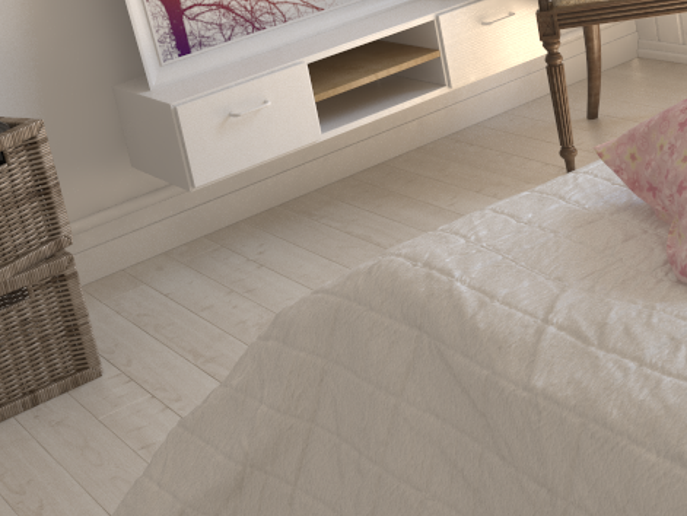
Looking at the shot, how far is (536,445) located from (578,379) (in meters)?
0.08

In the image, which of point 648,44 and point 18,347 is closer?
point 18,347

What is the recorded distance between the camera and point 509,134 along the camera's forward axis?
3573 millimetres

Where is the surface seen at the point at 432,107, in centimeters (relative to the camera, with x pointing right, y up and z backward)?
(25, 42, -363)

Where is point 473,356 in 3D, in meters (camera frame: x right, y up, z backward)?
(0.14, -0.10, -1.44)

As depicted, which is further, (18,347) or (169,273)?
(169,273)

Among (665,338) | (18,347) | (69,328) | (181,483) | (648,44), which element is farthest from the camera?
(648,44)

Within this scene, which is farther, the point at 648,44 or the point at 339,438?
the point at 648,44

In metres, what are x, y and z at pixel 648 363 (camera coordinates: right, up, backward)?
(0.30, -0.10, -1.28)

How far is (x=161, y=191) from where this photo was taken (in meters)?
3.22

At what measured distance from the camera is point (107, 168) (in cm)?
315

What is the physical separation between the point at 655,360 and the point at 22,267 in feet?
5.23

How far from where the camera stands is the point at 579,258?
1.55 meters

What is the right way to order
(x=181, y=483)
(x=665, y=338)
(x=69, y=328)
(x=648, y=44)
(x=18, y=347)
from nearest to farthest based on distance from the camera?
(x=665, y=338) < (x=181, y=483) < (x=69, y=328) < (x=18, y=347) < (x=648, y=44)

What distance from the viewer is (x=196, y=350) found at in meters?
2.73

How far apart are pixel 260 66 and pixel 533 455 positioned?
1834 mm

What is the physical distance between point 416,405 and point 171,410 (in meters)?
1.07

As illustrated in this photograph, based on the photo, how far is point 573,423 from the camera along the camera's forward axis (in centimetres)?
127

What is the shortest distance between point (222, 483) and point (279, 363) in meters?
0.17

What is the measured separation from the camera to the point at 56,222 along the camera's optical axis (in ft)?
8.61

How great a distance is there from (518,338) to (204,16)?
184 cm

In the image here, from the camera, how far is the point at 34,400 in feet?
8.66

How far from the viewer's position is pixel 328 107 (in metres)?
3.27
